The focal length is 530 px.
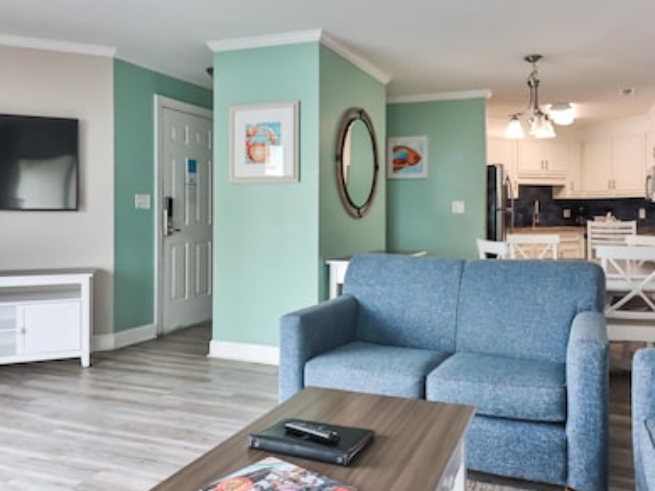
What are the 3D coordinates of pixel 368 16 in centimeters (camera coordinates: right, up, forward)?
(28, 153, 341)

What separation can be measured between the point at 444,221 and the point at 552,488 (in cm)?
379

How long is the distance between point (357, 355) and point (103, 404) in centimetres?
166

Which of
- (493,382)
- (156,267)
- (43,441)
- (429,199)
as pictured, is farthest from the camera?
(429,199)

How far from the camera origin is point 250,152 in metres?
4.03

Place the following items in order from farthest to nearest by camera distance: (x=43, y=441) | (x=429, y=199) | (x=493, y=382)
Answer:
(x=429, y=199) > (x=43, y=441) > (x=493, y=382)

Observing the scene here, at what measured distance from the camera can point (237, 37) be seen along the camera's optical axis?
394 centimetres

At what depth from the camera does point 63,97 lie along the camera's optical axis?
424cm

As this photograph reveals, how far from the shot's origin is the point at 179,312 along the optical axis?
5.24 m

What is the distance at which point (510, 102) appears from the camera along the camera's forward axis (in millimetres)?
5928

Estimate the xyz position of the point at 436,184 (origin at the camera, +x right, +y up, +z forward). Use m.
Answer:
(1.21, 0.68, 5.72)

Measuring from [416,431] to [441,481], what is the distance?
0.26 metres

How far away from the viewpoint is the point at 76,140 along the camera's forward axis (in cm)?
424

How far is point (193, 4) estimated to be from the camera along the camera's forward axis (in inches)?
130

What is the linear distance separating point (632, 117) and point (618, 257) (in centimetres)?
447

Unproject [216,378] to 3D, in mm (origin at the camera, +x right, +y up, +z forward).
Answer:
(-730, -884, 3662)

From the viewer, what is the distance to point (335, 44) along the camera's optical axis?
3.93 metres

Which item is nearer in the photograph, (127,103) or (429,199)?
(127,103)

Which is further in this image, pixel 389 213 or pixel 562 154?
pixel 562 154

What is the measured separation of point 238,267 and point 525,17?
8.93 ft

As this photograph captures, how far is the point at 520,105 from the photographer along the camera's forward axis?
6092 mm

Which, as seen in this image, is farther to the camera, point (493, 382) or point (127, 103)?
point (127, 103)

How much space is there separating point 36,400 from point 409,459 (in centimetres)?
277
